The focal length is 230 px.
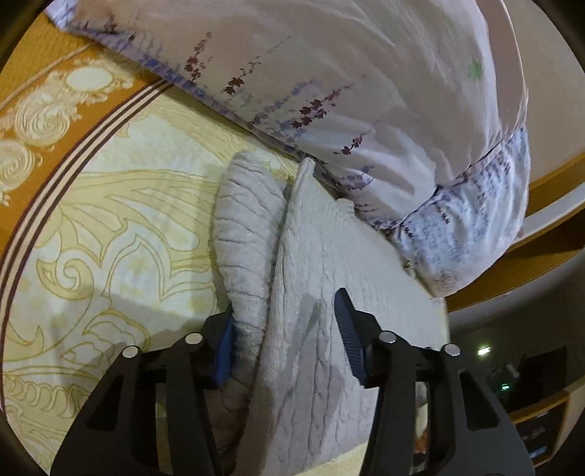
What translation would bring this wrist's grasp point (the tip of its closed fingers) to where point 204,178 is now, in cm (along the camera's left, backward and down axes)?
(5.5, -0.3, -7.3)

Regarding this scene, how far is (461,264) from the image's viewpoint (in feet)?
1.164

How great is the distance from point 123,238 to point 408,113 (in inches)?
8.79

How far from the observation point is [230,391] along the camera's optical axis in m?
0.083

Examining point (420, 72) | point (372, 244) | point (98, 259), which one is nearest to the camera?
point (98, 259)

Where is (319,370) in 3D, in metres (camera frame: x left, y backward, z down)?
(-0.016, -0.115, 0.076)

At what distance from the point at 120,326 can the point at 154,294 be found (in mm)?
23

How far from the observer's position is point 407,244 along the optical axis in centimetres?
31.3

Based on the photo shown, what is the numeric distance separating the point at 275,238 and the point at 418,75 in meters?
0.164

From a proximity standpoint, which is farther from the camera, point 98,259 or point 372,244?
point 372,244

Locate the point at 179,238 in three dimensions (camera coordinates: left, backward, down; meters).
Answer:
(0.058, -0.108, 0.000)

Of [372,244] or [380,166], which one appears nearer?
[380,166]

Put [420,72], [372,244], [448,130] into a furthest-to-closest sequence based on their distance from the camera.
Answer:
[372,244], [448,130], [420,72]

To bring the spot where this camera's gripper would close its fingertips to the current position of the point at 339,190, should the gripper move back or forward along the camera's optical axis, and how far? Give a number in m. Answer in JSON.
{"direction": "forward", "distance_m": 0.106}

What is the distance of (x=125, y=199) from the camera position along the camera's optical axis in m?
0.090

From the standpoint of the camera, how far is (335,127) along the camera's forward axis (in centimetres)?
17.2

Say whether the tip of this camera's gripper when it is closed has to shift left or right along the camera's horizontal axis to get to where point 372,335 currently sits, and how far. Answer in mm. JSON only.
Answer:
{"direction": "right", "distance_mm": 32}

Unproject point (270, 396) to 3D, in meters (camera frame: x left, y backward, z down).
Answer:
(0.009, -0.084, 0.070)

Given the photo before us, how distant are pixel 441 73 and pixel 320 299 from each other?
0.651ft

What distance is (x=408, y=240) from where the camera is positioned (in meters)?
0.311

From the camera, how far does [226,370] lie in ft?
0.239

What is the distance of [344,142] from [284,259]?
128mm

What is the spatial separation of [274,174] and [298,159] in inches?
1.47

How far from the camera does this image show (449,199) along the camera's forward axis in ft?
0.935

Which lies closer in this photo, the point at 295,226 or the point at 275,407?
the point at 275,407

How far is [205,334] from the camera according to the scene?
7.9 centimetres

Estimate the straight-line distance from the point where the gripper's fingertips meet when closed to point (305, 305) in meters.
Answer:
0.010
